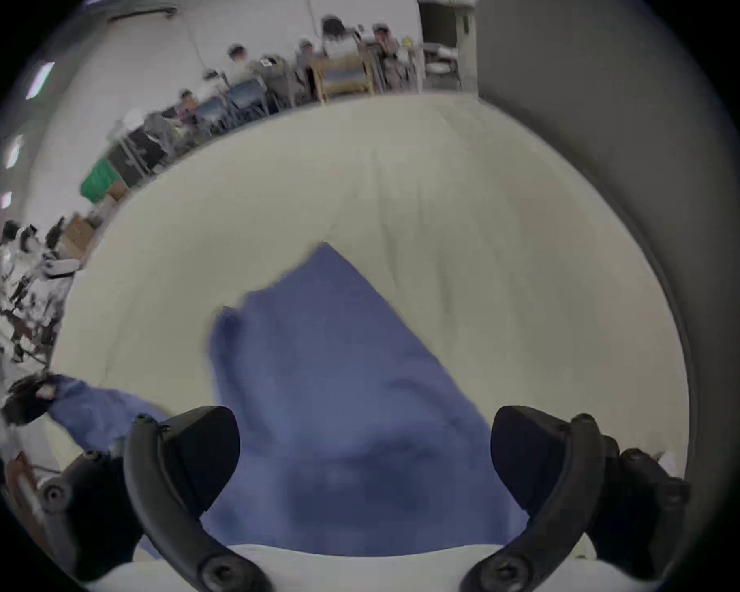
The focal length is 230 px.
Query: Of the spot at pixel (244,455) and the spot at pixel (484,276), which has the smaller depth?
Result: The spot at pixel (244,455).
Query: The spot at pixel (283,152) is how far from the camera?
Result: 40.9 centimetres.
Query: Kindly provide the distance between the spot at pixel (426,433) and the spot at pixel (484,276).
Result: 15.1 centimetres.
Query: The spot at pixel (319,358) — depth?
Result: 19.0 centimetres.
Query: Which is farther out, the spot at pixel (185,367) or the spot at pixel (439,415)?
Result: The spot at pixel (185,367).
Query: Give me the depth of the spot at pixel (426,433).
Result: 15.1 centimetres.
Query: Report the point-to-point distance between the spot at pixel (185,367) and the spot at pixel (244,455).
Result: 12.7 centimetres.
